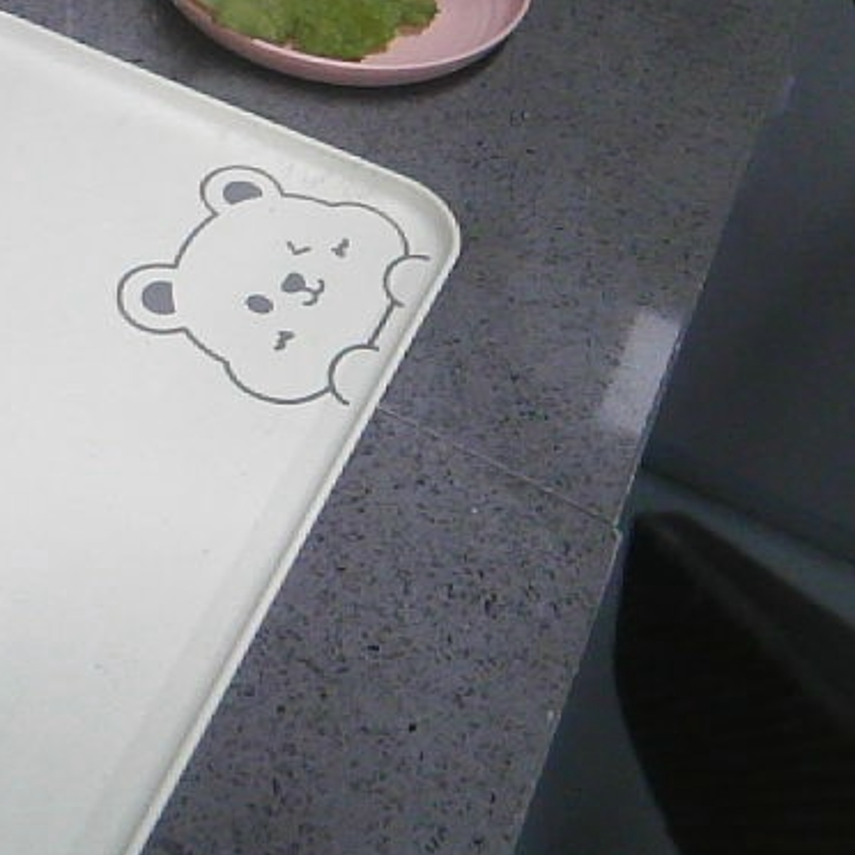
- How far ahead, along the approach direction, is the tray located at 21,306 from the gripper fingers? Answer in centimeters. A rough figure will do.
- 30 centimeters
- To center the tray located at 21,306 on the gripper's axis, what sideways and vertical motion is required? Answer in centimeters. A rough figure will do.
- left: 9 centimeters, down: 8 centimeters
